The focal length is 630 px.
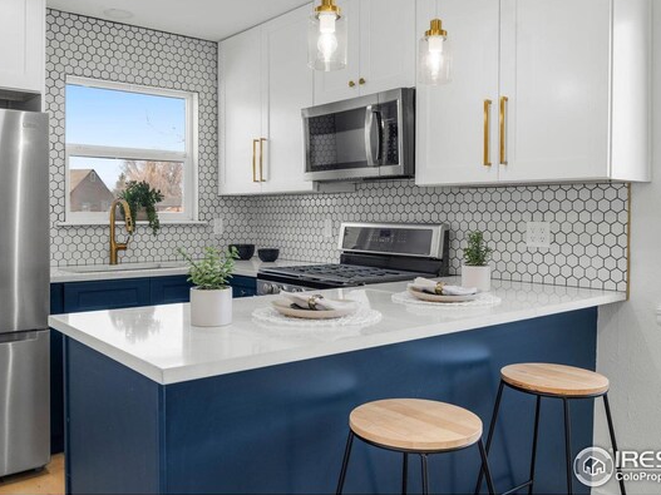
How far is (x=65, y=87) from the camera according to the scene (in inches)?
152

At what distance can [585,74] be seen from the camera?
7.68 feet

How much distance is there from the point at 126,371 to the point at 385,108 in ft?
6.26

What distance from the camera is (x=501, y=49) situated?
2599mm

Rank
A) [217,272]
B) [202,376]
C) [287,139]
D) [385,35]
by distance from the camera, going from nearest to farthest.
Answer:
[202,376], [217,272], [385,35], [287,139]

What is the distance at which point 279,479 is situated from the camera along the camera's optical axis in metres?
1.65

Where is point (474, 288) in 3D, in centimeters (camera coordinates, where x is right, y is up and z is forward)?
(53, -15, 232)

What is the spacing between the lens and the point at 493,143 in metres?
2.63

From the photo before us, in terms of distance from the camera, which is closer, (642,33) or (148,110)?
(642,33)

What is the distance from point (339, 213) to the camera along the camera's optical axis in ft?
13.0

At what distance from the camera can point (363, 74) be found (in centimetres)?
324

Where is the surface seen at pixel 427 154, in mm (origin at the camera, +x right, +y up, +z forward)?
(445, 428, 2920)

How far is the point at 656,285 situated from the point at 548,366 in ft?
2.35

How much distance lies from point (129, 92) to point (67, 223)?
98cm

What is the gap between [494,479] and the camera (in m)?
2.24

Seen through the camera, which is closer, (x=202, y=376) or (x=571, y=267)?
(x=202, y=376)

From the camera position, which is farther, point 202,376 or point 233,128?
point 233,128

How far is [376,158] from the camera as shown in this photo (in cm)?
310

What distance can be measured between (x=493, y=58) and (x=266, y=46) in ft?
5.77

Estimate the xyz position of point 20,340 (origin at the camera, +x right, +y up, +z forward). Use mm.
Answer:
(-1445, -433, 2946)

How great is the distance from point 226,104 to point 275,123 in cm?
65

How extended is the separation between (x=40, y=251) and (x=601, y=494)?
108 inches

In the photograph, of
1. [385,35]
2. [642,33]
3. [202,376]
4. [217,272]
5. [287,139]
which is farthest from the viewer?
[287,139]
